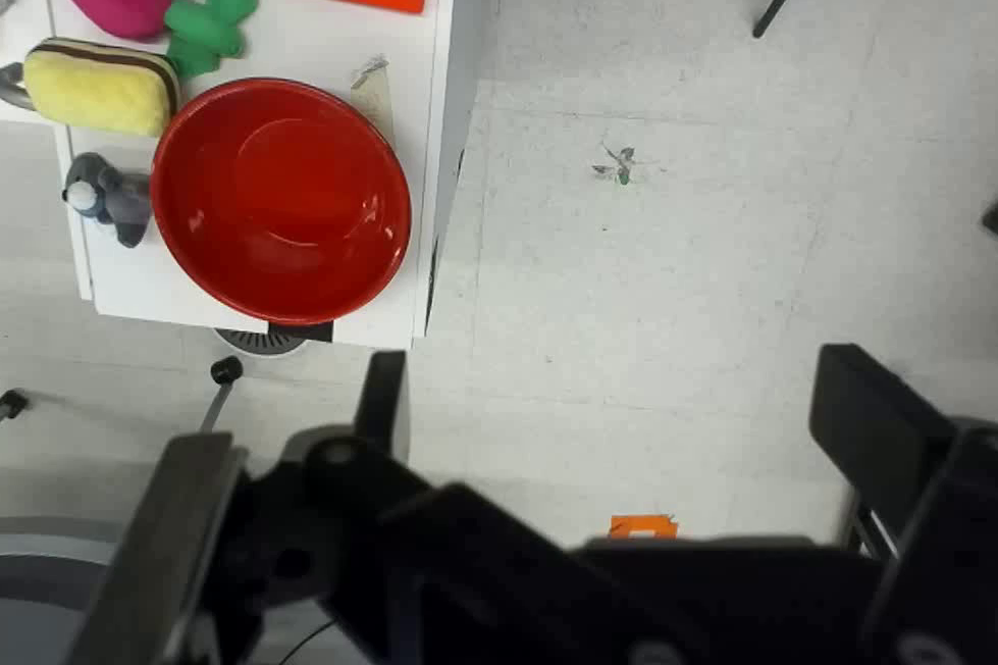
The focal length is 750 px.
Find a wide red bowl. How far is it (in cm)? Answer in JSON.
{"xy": [282, 201], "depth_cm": 50.3}
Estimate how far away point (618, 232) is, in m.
1.374
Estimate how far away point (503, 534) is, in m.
0.089
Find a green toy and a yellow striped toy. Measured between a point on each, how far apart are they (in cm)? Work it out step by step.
Green toy: pixel (206, 28), depth ≈ 43.5 cm
Yellow striped toy: pixel (99, 89), depth ≈ 42.8 cm
Difference in the image plane ≈ 7.0 cm
Depth difference = 43.5 − 42.8 = 0.7 cm
Total distance = √(difference in the image plane² + depth difference²) = √(7.0² + 0.7²) = 7.0 cm
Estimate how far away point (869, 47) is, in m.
1.199
